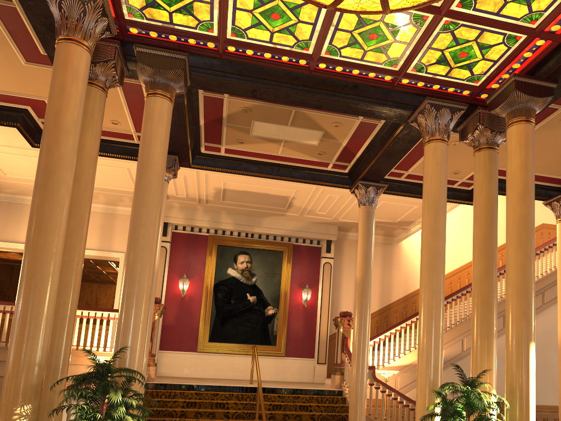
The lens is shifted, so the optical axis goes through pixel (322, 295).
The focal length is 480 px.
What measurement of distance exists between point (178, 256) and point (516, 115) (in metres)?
10.1

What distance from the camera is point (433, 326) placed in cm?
653

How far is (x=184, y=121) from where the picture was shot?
7870 mm

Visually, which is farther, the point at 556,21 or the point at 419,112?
the point at 419,112

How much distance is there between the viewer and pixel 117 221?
13.8m

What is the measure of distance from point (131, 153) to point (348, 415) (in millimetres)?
6855

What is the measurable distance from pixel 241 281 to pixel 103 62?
8.61 m

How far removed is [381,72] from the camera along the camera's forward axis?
6692 mm

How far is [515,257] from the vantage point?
6.08m

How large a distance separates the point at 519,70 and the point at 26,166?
35.1ft

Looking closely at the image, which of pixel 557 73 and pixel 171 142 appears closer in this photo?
pixel 557 73

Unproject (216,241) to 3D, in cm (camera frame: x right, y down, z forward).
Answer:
(-304, -160, 1410)

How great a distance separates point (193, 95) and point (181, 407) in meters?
5.59

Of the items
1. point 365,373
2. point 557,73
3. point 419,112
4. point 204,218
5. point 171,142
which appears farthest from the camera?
point 204,218

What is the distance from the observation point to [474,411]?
575 cm

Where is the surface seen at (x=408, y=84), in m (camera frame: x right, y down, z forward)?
(1.29, -3.10, 7.02)

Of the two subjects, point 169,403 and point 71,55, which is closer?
point 71,55

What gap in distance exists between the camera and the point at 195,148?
9.37 meters

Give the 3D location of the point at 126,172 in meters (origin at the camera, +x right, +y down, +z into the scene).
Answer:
(-4.58, -2.90, 11.29)

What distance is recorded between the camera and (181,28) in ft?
19.9

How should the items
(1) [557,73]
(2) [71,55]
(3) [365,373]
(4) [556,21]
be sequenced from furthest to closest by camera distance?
(3) [365,373]
(1) [557,73]
(4) [556,21]
(2) [71,55]

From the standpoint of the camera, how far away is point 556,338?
40.1 ft

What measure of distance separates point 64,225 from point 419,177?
750 centimetres
